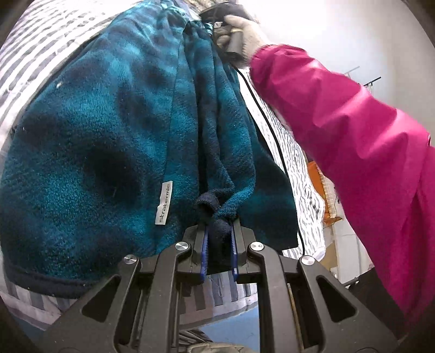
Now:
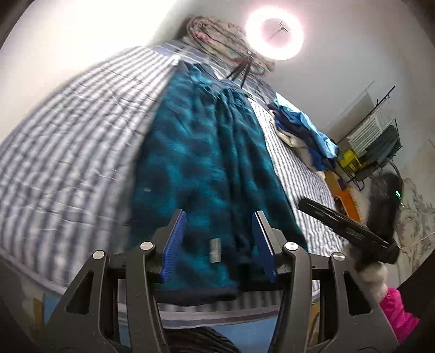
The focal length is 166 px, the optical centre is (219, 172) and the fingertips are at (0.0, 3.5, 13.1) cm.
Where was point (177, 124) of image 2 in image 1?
[133, 29]
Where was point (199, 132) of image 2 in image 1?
[161, 45]
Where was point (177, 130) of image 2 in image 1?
[133, 33]
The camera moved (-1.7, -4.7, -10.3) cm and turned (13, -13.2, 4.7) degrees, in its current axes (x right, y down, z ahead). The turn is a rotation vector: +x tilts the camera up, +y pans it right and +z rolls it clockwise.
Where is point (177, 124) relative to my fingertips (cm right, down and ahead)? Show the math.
Match in image 1: (133, 29)
Lens distortion: too large to triangulate
Depth: about 29.2 cm
Right of the camera: about -7.8 cm
Down from the camera: about -8.9 cm
Offset = (right, down, depth) - fingertips = (-7.8, -8.9, 29.2) - (0.0, 3.5, 13.1) = (-7.8, -12.4, 16.1) cm
Between the fingers? no
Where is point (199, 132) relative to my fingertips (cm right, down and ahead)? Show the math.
Match in image 1: (161, 45)
Lens distortion: too large to triangulate
Depth: about 31.9 cm
Right of the camera: about -4.0 cm
Down from the camera: about -7.9 cm
Offset = (right, down, depth) - fingertips = (-4.0, -7.9, 31.9) - (0.0, 3.5, 13.1) = (-4.0, -11.4, 18.8) cm
Between the fingers? no
